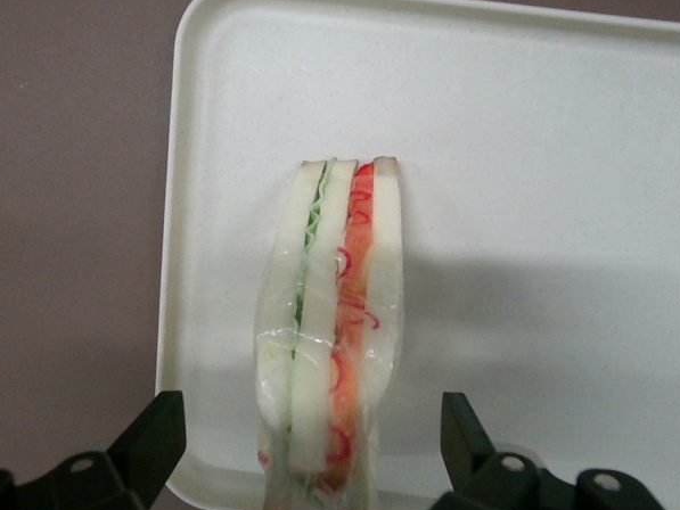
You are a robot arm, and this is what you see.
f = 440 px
Give me the depth of the spot at (x=636, y=437). Tell me briefly. Answer: The depth is 22.4cm.
ok so the spot at (x=414, y=228) and the spot at (x=565, y=508), which one is further away from the camera in this shot
Tell me briefly. Answer: I'd go with the spot at (x=414, y=228).
Identify the one closer to the camera: the spot at (x=594, y=317) or the spot at (x=134, y=429). Tell me briefly. Answer: Should be the spot at (x=134, y=429).
Measure the spot at (x=134, y=429) to the spot at (x=54, y=399), straight line. Tell me briefly. Answer: Close to 16.6cm.
